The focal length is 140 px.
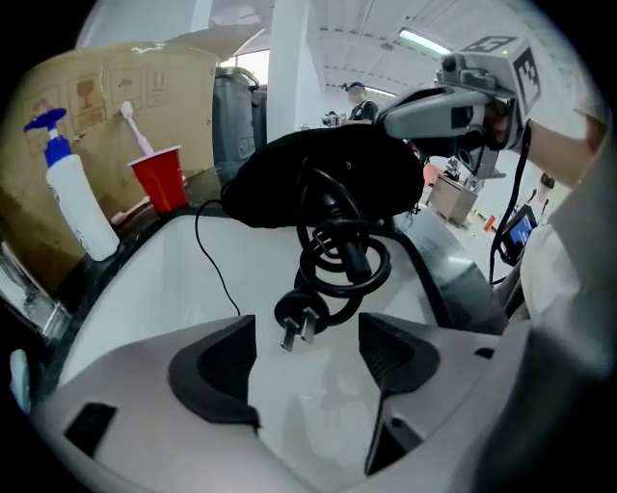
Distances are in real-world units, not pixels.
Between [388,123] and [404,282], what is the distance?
5.47 inches

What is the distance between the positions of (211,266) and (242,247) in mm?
58

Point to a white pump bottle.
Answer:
[73, 206]

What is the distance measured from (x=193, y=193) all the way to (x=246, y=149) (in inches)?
34.18

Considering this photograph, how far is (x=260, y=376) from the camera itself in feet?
0.49

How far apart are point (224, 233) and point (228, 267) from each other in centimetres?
4.7

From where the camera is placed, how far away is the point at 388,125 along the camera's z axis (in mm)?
90

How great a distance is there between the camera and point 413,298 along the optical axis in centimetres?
10.6

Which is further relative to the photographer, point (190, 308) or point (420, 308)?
point (190, 308)

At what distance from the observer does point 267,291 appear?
18.4cm

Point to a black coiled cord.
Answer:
[342,260]

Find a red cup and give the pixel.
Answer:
(161, 178)

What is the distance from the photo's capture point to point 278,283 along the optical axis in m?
0.18

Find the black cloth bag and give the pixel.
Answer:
(275, 183)

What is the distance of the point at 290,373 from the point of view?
0.494ft

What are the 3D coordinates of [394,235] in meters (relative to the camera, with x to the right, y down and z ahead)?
(0.093, -0.011, 0.147)

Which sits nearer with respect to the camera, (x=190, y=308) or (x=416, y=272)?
(x=416, y=272)

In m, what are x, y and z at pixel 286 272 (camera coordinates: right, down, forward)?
(-0.030, 0.035, 0.179)

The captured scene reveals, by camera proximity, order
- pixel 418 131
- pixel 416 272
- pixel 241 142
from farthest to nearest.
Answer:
pixel 241 142
pixel 416 272
pixel 418 131

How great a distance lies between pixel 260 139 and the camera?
3.580 ft

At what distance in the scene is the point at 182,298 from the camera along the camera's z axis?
0.16 metres
